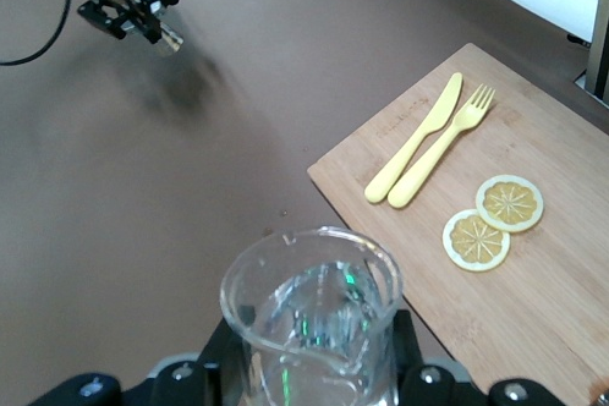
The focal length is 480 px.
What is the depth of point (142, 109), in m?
0.684
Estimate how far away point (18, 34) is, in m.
0.908
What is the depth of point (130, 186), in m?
0.613
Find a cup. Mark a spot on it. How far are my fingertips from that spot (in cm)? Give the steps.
Where the fingertips would meet: pixel (321, 334), depth: about 16.4 cm
Cup: pixel (310, 297), depth: about 15.6 cm
Ahead = object depth - fingertip depth = 15.6 - 16.4 = -0.8 cm
Right of the fingertips: about -0.3 cm
Down from the fingertips: about -1.5 cm
Distance = sqrt(ahead^2 + right^2 + down^2) = sqrt((-0.8)^2 + (-0.3)^2 + (-1.5)^2) = 1.7 cm
